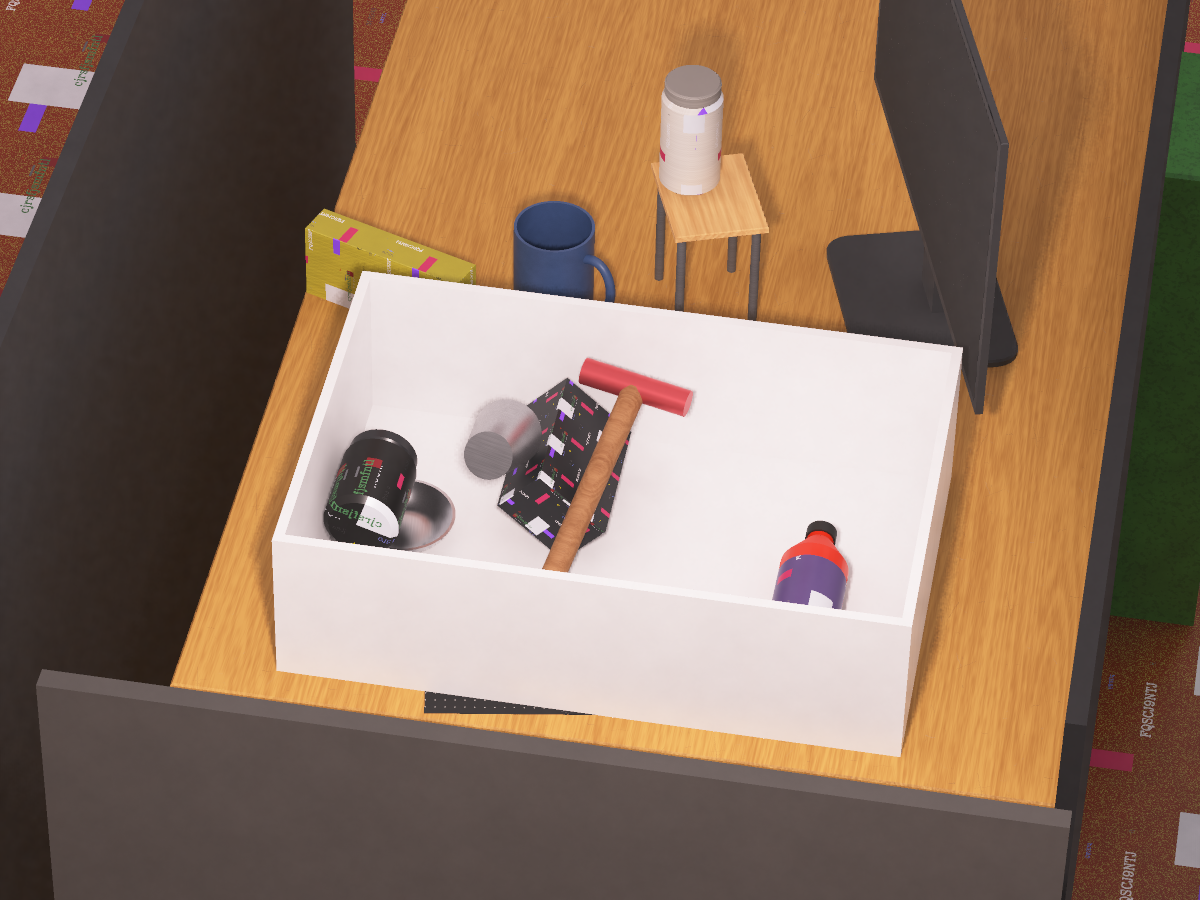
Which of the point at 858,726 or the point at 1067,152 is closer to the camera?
the point at 858,726

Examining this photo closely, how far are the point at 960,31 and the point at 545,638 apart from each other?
28.66 inches

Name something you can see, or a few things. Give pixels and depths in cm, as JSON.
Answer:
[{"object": "box", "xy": [560, 465], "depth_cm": 458.7}, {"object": "jar", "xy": [691, 130], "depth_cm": 475.7}]

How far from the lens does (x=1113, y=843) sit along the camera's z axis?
5630mm

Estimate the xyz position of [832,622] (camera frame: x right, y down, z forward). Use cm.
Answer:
(21.3, 15.8, 433.5)

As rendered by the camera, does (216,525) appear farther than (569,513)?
Yes

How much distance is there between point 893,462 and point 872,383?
0.104 meters

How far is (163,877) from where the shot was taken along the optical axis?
4.114 metres

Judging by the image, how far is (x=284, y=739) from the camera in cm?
397.3

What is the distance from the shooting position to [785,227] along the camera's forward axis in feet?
16.462

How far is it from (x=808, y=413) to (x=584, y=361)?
236 millimetres

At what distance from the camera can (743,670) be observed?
173.04 inches

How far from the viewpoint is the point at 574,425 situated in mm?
4635

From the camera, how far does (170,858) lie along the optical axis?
4.096m

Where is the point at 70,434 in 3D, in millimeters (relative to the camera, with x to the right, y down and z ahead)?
(-555, -16, 4945)

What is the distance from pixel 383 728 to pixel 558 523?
2.210 ft

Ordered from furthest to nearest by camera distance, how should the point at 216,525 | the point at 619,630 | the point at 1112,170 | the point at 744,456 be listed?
1. the point at 216,525
2. the point at 1112,170
3. the point at 744,456
4. the point at 619,630

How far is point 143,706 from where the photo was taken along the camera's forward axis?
3976 mm
